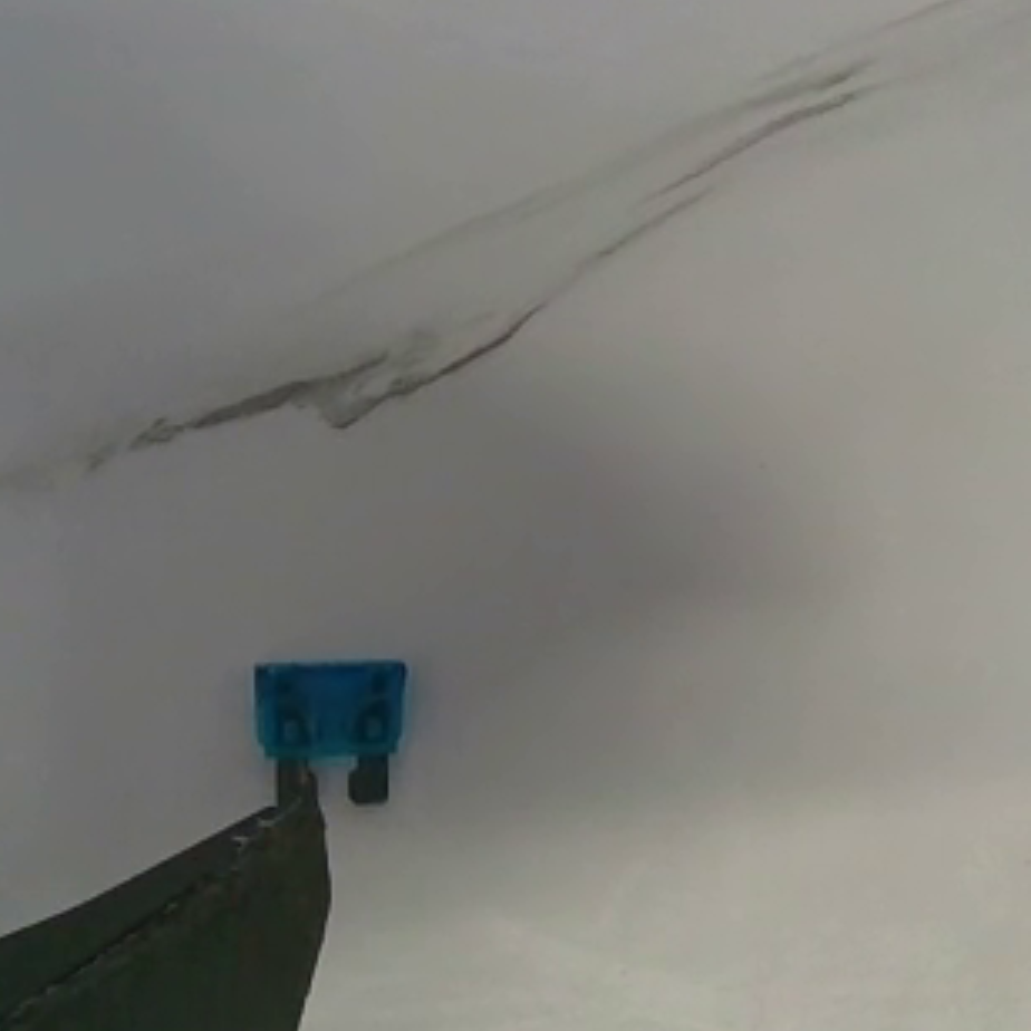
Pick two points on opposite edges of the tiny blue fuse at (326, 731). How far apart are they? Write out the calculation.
Actual size ~ 1.8 cm
Opposite edges: (259, 731), (400, 731)
Size in pixels = 400 - 259 = 141 px
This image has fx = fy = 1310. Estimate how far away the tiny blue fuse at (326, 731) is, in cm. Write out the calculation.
Distance from the camera = focal length * actual size / size in pixels = 1310 * 1.8 / 141 = 16.7 cm
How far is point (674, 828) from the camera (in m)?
0.190
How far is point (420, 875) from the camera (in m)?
0.177
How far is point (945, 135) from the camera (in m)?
0.200
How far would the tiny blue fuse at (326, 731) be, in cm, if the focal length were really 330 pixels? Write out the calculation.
Distance from the camera = focal length * actual size / size in pixels = 330 * 1.8 / 141 = 4.2 cm
